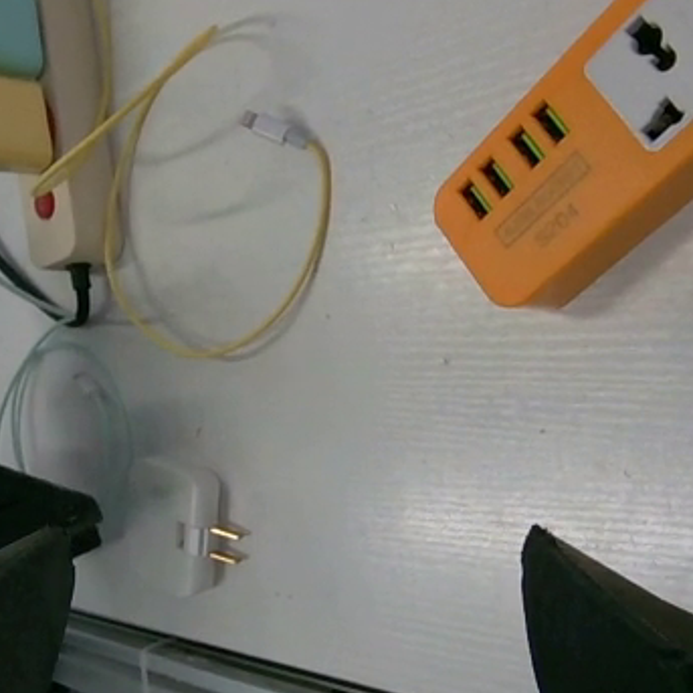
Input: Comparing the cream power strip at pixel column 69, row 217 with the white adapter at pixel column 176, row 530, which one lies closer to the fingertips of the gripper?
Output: The white adapter
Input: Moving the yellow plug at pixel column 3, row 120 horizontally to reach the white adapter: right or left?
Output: Right
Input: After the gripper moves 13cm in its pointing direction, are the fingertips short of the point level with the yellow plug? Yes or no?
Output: Yes
